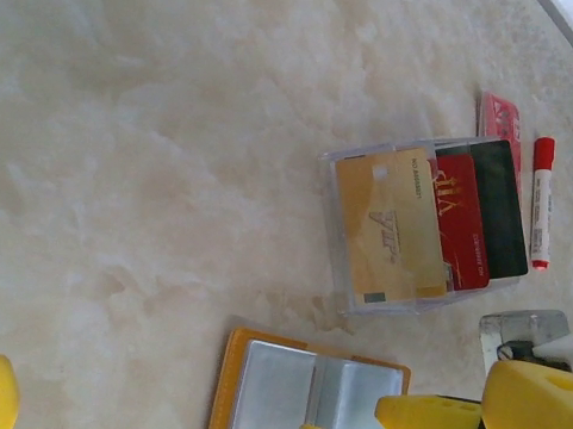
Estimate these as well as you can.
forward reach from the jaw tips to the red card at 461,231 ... 19.8 centimeters
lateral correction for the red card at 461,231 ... Right
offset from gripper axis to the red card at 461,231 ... 13.7 centimeters to the right, then 7.3 centimeters down
